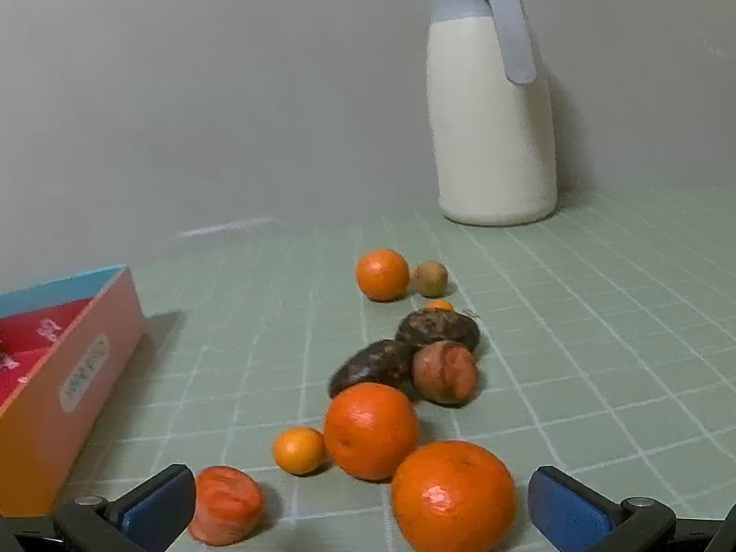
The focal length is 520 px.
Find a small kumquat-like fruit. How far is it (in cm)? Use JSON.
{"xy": [300, 451], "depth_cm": 21.8}
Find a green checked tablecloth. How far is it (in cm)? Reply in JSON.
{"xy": [673, 311], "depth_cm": 30.4}
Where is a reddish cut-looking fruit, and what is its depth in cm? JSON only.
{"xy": [226, 504], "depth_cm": 18.8}
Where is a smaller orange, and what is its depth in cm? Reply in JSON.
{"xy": [382, 273], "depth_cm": 36.6}
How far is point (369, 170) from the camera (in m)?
0.605
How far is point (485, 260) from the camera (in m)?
0.429
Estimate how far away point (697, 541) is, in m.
0.078
